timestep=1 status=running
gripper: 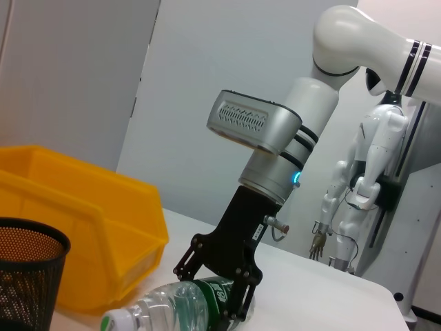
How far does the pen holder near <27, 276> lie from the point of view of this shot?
30.4 centimeters
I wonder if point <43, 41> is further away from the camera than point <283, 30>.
Nope
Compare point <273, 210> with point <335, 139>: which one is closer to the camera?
Point <273, 210>
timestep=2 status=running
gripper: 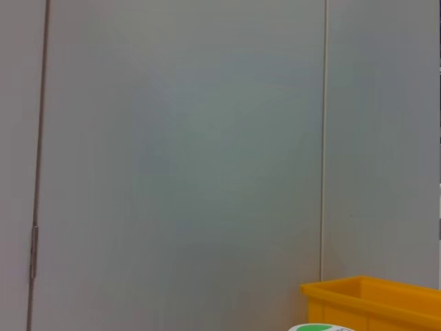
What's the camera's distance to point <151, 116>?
44.7 centimeters
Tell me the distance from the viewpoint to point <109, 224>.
41.6 centimeters
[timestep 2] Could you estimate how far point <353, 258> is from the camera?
66.7 centimeters
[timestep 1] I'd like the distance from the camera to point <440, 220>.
192.0 centimeters
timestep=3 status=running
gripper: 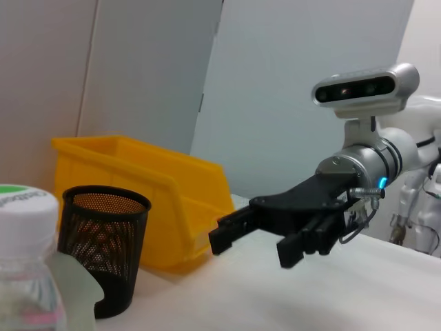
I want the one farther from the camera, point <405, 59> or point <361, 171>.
Point <405, 59>
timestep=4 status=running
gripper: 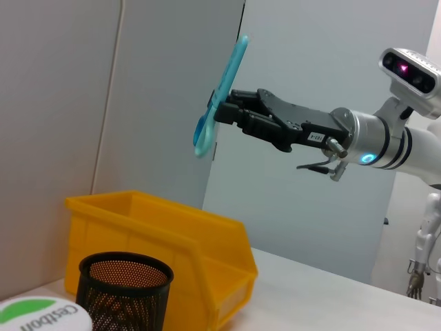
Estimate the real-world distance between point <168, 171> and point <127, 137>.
16.0 centimeters
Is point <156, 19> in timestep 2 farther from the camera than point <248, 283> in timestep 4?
Nope
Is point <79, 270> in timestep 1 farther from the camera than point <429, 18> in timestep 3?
Nope
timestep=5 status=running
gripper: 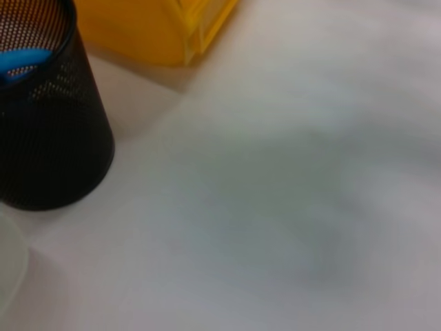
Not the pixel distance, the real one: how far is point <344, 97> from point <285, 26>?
7.9 centimeters
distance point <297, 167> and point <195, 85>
9.3 centimeters
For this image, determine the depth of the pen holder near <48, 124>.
19.2 centimeters
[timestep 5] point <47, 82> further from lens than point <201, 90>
Nope
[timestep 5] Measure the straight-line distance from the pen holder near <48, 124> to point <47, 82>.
2.6 centimeters
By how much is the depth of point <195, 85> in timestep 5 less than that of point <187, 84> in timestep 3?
57.2 centimeters
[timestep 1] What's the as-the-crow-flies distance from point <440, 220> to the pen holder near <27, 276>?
199.0 centimeters
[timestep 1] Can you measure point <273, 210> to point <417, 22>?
230.7 centimeters
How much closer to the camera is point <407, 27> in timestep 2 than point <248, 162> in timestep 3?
17.1 centimeters
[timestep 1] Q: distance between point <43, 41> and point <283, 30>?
48.6 centimeters
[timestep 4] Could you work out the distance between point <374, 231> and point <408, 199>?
171.9 centimeters
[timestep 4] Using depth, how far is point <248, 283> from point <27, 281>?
27.1 centimeters
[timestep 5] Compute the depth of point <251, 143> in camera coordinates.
27.6 centimeters
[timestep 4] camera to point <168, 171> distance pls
77.1 centimeters
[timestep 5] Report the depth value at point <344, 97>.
29.8 centimeters
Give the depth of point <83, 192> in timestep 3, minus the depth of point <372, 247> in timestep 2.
-28.0 centimeters
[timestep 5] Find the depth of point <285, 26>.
33.2 centimeters
